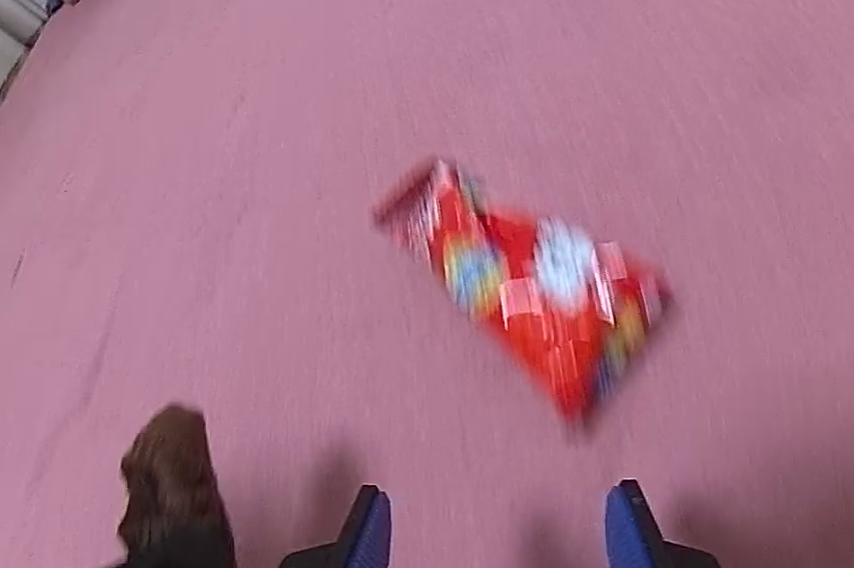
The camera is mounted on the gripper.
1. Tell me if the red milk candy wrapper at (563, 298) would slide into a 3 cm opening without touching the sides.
no
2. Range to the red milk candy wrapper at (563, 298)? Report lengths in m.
0.177
